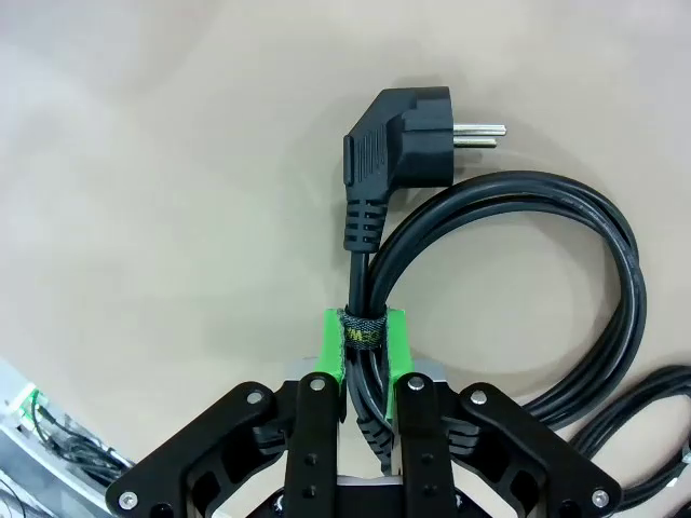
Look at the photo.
Q1. how far away is the angled plug at <400, 151> from pixel <523, 276>
A. 5.0 centimetres
B. 26.1 centimetres
C. 8.7 centimetres
D. 15.1 centimetres
A1. C. 8.7 centimetres

Q2. What depth would a depth sensor at the camera report for the angled plug at <400, 151>?
A. 8.6 centimetres
B. 24.0 centimetres
C. 17.1 centimetres
D. 12.1 centimetres
A2. D. 12.1 centimetres

Q3. Pixel <157, 198> to pixel <138, 84>, how far?
A. 17.8 centimetres
B. 10.0 centimetres
C. 3.1 centimetres
D. 5.6 centimetres
A3. D. 5.6 centimetres

